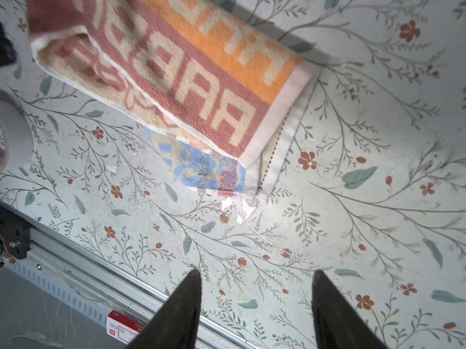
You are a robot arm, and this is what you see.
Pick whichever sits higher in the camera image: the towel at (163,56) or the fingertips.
The towel at (163,56) is higher in the camera image.
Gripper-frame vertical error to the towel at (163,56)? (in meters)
The gripper's vertical error to the towel at (163,56), expressed in its own frame, is 0.090 m up.
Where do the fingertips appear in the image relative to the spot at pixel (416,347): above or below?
In the image, the fingertips are above the spot at pixel (416,347).
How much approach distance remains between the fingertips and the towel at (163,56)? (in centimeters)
Approx. 14.3 cm.
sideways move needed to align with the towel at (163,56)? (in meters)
Roughly 0.082 m to the left for the towel at (163,56).
